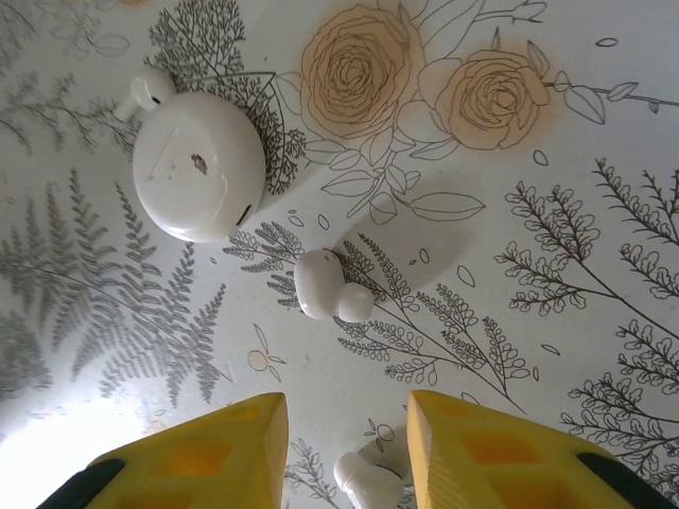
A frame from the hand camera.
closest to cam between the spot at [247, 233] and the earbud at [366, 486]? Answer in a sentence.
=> The closer one is the earbud at [366, 486].
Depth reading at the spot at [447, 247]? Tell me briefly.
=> Approximately 12.0 centimetres.
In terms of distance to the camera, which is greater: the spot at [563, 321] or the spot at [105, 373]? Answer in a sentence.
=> The spot at [105, 373] is deeper.
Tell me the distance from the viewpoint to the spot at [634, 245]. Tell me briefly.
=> Looks like 10.1 centimetres.
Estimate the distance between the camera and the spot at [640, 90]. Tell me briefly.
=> Maybe 9.7 centimetres.
